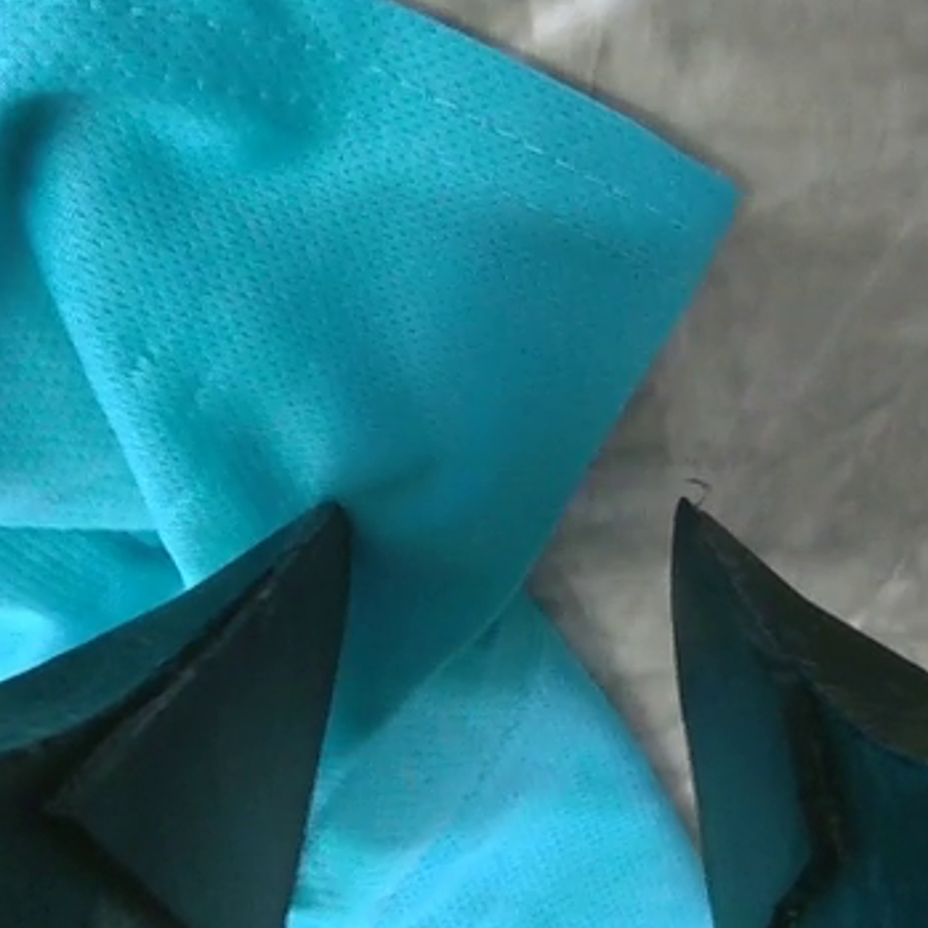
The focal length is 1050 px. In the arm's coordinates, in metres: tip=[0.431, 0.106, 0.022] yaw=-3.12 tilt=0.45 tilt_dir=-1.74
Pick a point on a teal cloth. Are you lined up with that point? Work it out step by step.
Teal cloth: pixel (110, 237)
Where the gripper would land: (504, 533)
Gap right in the image ~ -0.046 m
Gap up in the image ~ 0.046 m
Image right, in the arm's axes = (cos(yaw), sin(yaw)) = (cos(-3.12), sin(-3.12)) = (-1.000, -0.022)
Image up, in the arm's axes = (-sin(yaw), cos(yaw)) = (0.022, -1.000)
Move = gap right * image right + gap up * image up = -0.046 * (-1.000, -0.022) + 0.046 * (0.022, -1.000) = (0.047, -0.045) m
New position = tip + move = (0.431, 0.106) + (0.047, -0.045) = (0.478, 0.061) m
Distance to move = sqrt(0.047**2 + (-0.045)**2) = 0.065 m
Lined up (within 0.02 m)? 0.065 >= 0.02, so no
